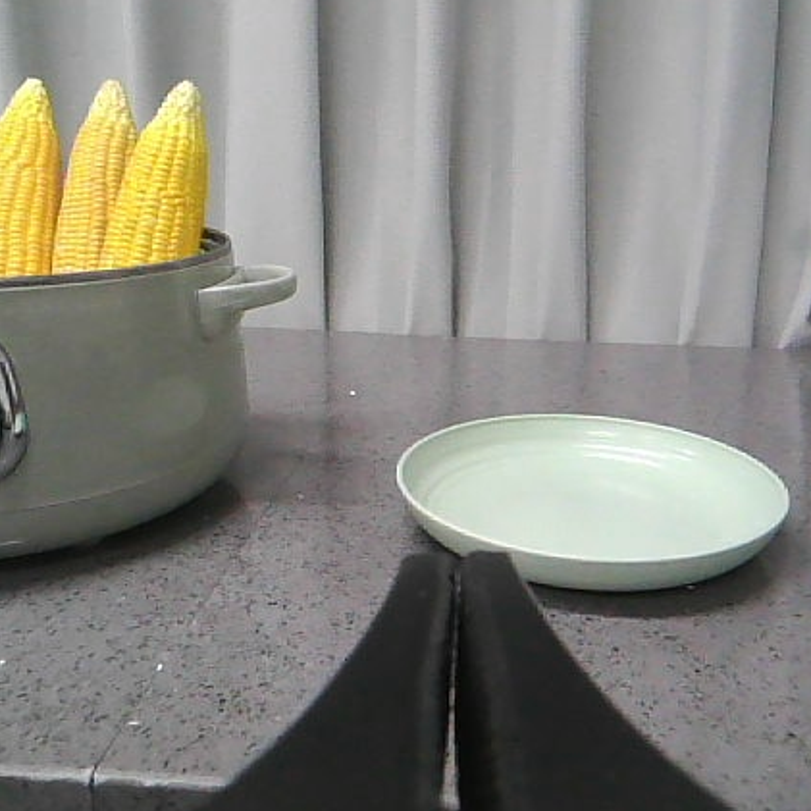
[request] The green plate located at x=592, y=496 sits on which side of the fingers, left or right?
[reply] Right
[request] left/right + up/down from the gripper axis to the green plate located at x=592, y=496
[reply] Right by 2.9in and down by 6.8in
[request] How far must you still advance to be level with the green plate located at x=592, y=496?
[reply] Approx. 14.2in
